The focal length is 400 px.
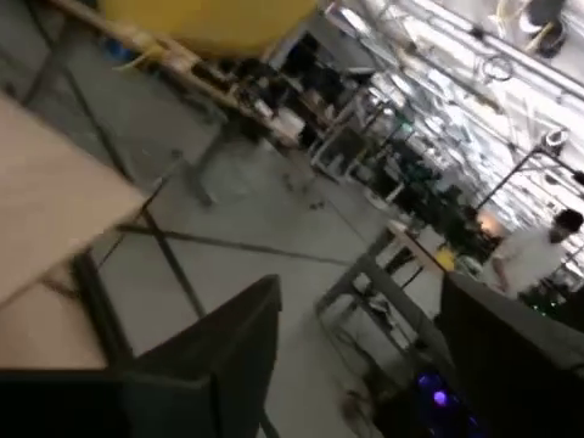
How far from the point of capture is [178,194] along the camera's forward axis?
2.820m

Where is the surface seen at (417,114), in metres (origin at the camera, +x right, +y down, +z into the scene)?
(1.526, -1.258, 4.675)

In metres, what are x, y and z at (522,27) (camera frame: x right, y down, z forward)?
(2.173, -1.808, 3.555)

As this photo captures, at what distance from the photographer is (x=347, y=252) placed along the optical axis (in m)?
4.232

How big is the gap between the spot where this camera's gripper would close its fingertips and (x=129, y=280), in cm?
188.5

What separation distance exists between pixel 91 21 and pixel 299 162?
11.297 feet

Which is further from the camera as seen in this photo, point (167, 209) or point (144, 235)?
point (167, 209)

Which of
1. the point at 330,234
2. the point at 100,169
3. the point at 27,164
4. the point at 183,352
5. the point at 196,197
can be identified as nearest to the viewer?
the point at 183,352

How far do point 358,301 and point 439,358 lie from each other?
0.728 meters

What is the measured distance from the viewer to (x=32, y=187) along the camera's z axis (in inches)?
12.13

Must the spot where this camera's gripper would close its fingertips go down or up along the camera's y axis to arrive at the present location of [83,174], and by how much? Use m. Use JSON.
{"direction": "up", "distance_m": 0.059}

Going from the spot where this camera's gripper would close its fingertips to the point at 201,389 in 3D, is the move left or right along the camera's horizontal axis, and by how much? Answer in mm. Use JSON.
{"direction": "left", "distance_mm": 31}

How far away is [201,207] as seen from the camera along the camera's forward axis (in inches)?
113.08

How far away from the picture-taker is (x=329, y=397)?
6.781 feet

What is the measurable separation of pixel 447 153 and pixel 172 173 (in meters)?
3.107

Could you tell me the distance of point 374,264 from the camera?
259.0cm

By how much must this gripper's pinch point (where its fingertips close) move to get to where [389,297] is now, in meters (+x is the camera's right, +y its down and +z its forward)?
(0.611, 0.484, 2.380)

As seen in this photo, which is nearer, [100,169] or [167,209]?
[100,169]

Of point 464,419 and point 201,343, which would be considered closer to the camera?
point 201,343

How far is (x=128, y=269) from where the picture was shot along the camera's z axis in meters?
1.881

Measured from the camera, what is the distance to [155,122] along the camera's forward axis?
357.8 cm

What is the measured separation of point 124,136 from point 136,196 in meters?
2.831

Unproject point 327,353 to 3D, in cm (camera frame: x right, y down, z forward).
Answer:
(22.2, 82.1, 239.3)

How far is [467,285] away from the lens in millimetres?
92

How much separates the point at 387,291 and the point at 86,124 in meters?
2.269

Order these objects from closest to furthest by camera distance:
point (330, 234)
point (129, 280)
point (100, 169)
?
1. point (100, 169)
2. point (129, 280)
3. point (330, 234)

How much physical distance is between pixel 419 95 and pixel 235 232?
3.063 m
